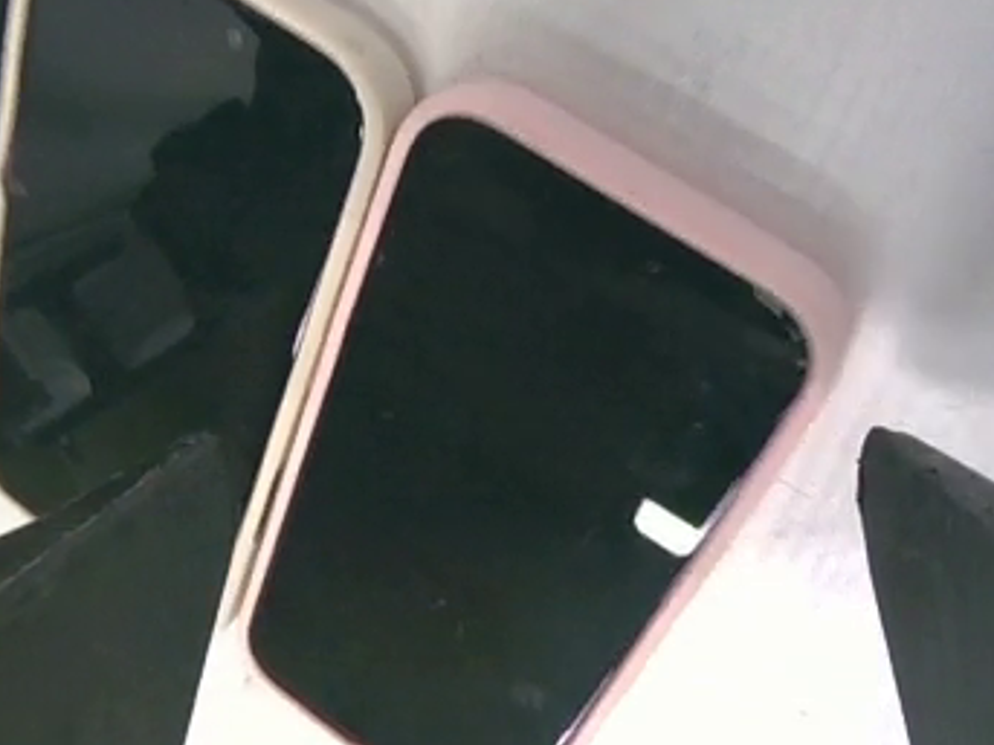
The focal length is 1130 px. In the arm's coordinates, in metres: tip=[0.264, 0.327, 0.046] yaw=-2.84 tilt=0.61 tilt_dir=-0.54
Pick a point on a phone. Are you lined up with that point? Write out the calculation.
Phone: at (575, 358)
Going straight down, the gripper lands at: (626, 366)
Error right in the image ≈ -0.009 m
Error up in the image ≈ 0.000 m
Image right, in the arm's axes = (cos(yaw), sin(yaw)) = (cos(-2.84), sin(-2.84)) = (-0.955, -0.297)
Image up, in the arm's axes = (-sin(yaw), cos(yaw)) = (0.297, -0.955)
Move = error right × image right + error up × image up = -0.009 × (-0.955, -0.297) + 0.000 × (0.297, -0.955) = (0.009, 0.003) m
Goal = tip + move = (0.264, 0.327) + (0.009, 0.003) = (0.273, 0.330) m
Length of the move = √(0.009² + 0.003²) = 0.009 m
Lined up (within 0.02 m)? 0.009 < 0.02, so yes
